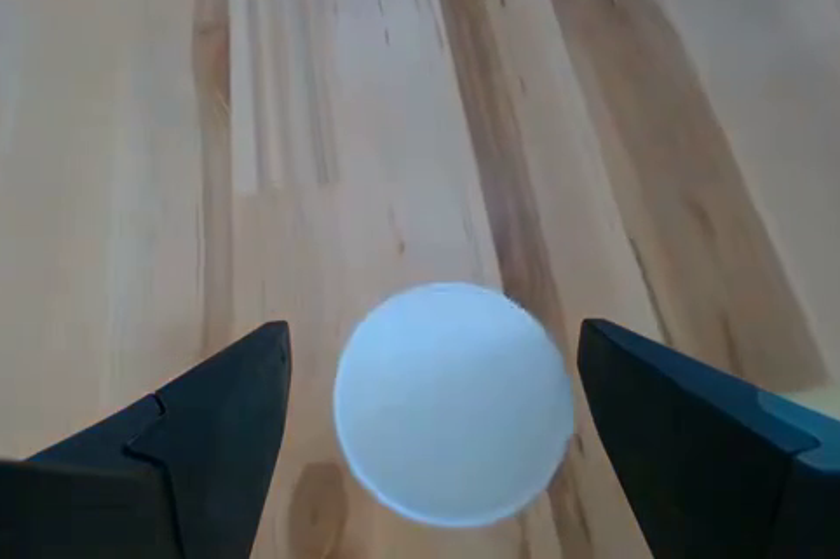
fingertip offset to the white-capped bottle: 0.001 metres right, 0.009 metres down, 0.007 metres back
